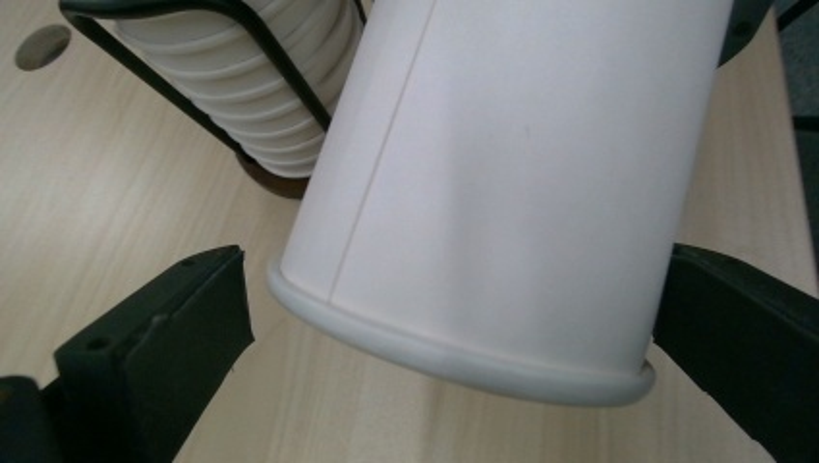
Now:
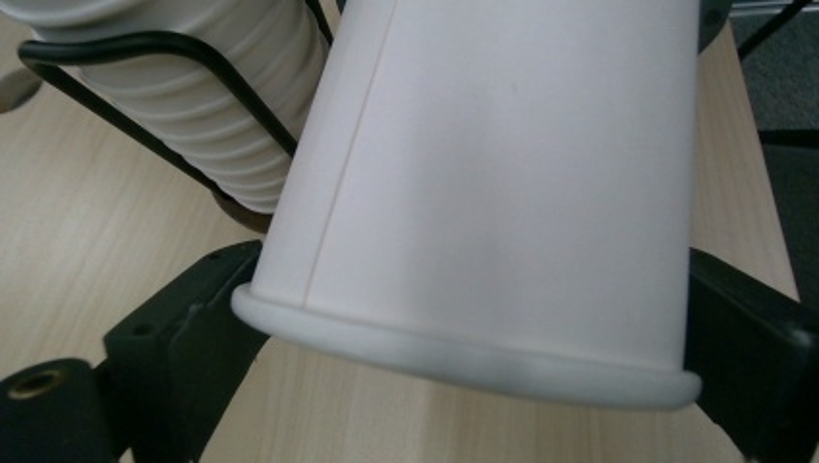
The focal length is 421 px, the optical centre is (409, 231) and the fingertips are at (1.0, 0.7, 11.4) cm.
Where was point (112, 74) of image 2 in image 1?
[147, 29]
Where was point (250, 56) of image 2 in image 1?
[283, 15]
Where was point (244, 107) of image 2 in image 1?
[275, 68]
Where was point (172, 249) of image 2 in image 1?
[196, 210]
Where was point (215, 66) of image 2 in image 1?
[250, 25]
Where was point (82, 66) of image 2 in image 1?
[117, 20]
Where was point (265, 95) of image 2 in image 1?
[296, 56]
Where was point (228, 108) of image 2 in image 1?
[259, 69]
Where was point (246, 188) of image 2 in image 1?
[271, 151]
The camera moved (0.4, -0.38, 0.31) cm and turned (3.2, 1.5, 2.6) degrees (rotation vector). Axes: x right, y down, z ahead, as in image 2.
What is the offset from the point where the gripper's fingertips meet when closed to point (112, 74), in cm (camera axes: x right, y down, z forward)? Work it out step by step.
In image 1: (147, 29)
Lens distortion: small
Corrected for the turn = (147, 29) rotated by (-3.2, -1.5, -2.6) degrees = (130, 66)
Shift in x = 130 − 112 = 18 px
Pixels from centre = 130 − 409 = -279 px
Depth = (focal length × move right − pixels from centre × move ahead) ÷ shift = (421 × 0.4 − (-279) × 0.31) ÷ 18 = (168.4 − (-86.49)) ÷ 18 = 254.89 ÷ 18 = 14.2 cm
Right of the camera ≈ -10.2 cm
Down from the camera ≈ -5.4 cm
Offset = (right, down, depth) − fingertips = (-10.2, -5.4, 14.2) − (1.0, 0.7, 11.4) = (-11.2, -6.1, 2.8) cm
Would closing now pinch that exact spot? no
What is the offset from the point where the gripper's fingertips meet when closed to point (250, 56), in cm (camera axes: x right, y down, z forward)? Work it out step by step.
In image 1: (283, 15)
Lens distortion: small
Corrected for the turn = (283, 15) rotated by (-3.2, -1.5, -2.6) degrees = (265, 48)
Shift in x = 265 − 250 = 15 px
Pixels from centre = 265 − 409 = -144 px
Depth = (focal length × move right − pixels from centre × move ahead) ÷ shift = (421 × 0.4 − (-144) × 0.31) ÷ 15 = (168.4 − (-44.64)) ÷ 15 = 213.04 ÷ 15 = 14.2 cm
Right of the camera = (x − centre x) × depth ÷ focal length = (250 − 409) × 14.2 ÷ 421 = -5.4 cm
Down from the camera = (y − centre y) × depth ÷ focal length = (56 − 231) × 14.2 ÷ 421 = -5.9 cm
Offset = (right, down, depth) − fingertips = (-5.4, -5.9, 14.2) − (1.0, 0.7, 11.4) = (-6.4, -6.6, 2.8) cm
Would closing now pinch that exact spot? no
